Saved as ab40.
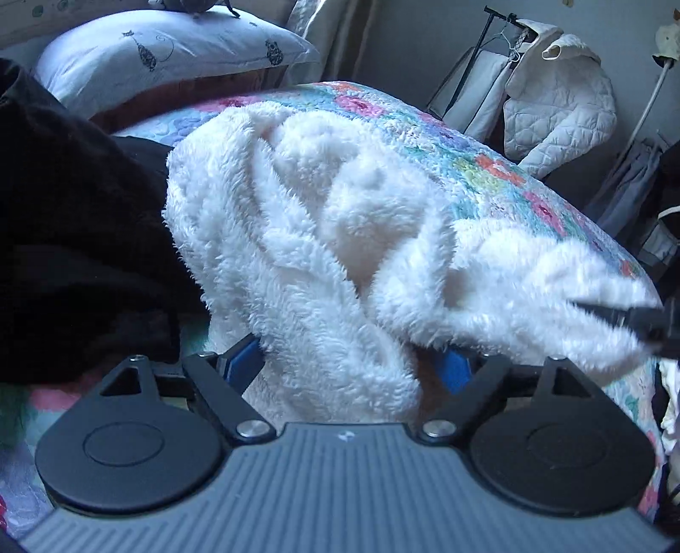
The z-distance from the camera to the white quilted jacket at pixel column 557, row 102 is 92.5 centimeters.
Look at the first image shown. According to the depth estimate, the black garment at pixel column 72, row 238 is 18.6 centimeters from the camera.
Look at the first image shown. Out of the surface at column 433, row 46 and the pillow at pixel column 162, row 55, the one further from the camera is the surface at column 433, row 46.
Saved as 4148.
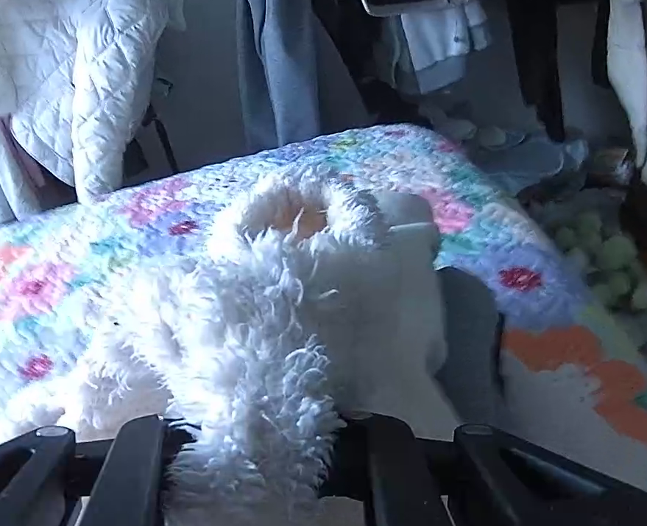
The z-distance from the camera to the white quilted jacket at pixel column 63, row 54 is 109.8 centimeters.
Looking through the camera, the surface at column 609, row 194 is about 141.5 centimeters away.
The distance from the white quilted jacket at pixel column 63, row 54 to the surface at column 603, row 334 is 119.6 centimeters.
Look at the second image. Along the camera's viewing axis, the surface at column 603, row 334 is 46.2 centimeters out.
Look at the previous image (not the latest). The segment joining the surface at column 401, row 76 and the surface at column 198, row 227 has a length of 160.7 centimeters.
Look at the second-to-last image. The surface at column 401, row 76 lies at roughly 138.1 centimeters from the camera.
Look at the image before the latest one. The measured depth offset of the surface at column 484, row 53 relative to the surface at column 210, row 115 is 53.9 centimeters.
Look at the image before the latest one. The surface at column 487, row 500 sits 3.9 centimeters from the camera.
